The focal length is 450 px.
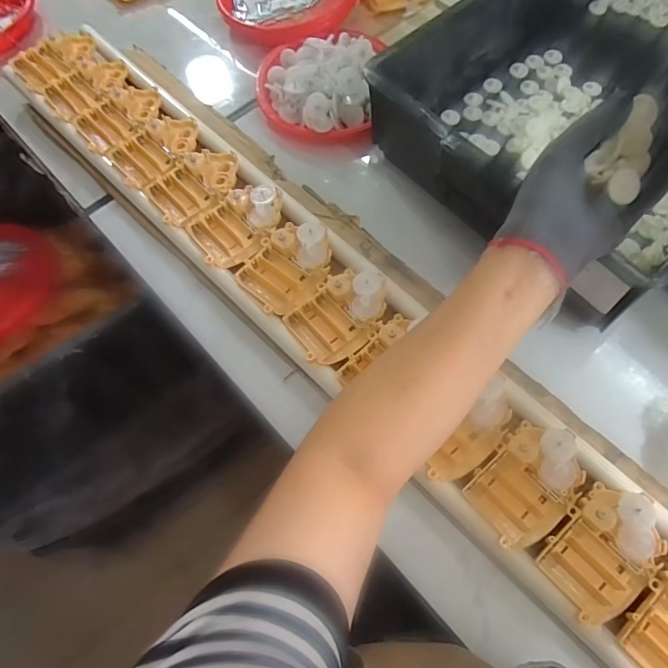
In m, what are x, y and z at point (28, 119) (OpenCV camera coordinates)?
(-0.402, -0.279, 0.668)

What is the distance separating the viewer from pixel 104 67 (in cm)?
63.0

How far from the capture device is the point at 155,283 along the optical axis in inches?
20.02

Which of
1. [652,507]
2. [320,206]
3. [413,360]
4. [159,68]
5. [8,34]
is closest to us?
[413,360]

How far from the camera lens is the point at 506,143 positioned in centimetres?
54.6

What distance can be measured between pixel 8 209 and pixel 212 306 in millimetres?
551

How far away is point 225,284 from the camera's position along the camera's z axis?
47.4 cm

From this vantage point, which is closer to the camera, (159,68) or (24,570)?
(159,68)

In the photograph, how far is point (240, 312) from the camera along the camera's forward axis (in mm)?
467

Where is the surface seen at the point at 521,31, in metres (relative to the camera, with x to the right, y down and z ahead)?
(0.238, -0.377, 0.597)

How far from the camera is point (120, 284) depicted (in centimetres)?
77.5

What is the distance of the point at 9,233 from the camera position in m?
0.81

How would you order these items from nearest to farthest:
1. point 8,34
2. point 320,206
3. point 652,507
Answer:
point 652,507 < point 320,206 < point 8,34

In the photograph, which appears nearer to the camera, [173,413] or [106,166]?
[106,166]

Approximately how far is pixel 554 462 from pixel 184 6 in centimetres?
85.0

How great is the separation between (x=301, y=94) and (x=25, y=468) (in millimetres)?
622

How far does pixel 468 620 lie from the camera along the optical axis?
338 mm

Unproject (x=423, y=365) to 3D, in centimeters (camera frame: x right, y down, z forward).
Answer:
(5.8, 2.1, 28.8)

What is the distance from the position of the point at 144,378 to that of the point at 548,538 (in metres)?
0.62

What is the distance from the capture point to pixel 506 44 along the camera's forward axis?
58.5cm

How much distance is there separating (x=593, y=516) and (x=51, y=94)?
0.75 meters

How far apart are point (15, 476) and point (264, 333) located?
48.1 cm

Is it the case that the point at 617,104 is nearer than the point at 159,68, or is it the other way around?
the point at 617,104
